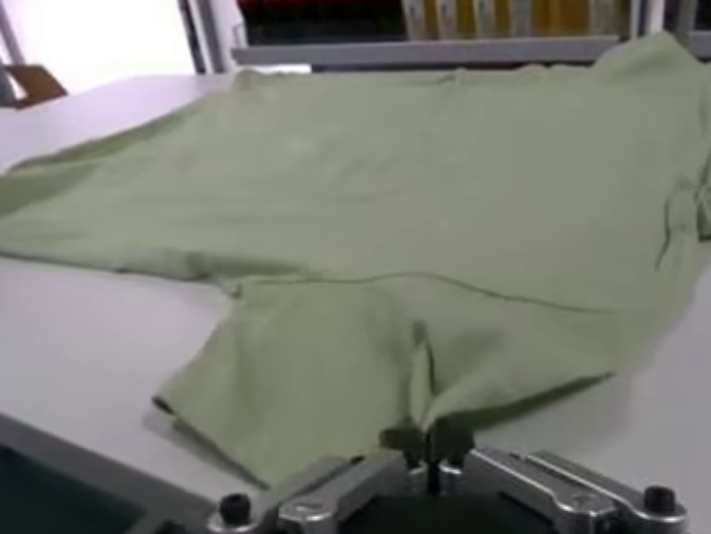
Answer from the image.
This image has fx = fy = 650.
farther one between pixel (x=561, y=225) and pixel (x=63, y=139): Pixel (x=63, y=139).
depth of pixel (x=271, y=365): 0.261 meters.
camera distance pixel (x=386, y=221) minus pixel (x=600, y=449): 0.180 meters.
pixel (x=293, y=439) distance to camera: 0.241 meters.
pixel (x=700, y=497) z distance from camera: 0.191 meters.
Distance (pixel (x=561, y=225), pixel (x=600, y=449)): 0.162 meters.
